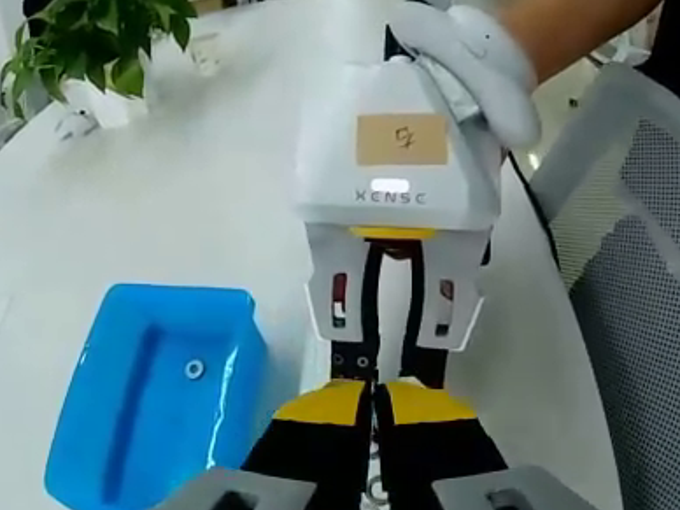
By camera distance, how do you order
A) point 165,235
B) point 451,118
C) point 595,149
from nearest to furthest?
1. point 451,118
2. point 595,149
3. point 165,235

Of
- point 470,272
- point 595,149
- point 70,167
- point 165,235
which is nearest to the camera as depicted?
point 470,272

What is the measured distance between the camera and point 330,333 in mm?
180

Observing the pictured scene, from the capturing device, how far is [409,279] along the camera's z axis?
286mm

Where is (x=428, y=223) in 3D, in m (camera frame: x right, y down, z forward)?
(0.025, -0.009, 0.101)

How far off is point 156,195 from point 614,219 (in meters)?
0.49

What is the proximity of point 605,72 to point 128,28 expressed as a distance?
599 mm

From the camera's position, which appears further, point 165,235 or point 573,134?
point 165,235

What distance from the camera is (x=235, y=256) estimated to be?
0.32 metres

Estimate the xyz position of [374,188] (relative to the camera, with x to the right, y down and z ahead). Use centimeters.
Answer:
(0.9, -1.8, 9.9)

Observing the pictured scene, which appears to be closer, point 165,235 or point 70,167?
point 165,235

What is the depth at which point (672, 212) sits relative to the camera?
191 millimetres

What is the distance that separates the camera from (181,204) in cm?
38.5

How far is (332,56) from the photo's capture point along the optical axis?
2.168 feet

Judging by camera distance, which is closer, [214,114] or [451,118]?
[451,118]

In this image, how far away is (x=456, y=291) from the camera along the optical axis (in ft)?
0.54

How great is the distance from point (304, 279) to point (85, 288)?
233mm

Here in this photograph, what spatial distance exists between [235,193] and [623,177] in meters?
0.38

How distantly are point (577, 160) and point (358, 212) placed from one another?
0.29 meters

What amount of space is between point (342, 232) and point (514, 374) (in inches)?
6.13

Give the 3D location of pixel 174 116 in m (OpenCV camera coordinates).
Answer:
(-0.286, -0.225, 0.552)

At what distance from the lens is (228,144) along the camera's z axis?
1.511 ft

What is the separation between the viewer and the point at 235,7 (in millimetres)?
1356
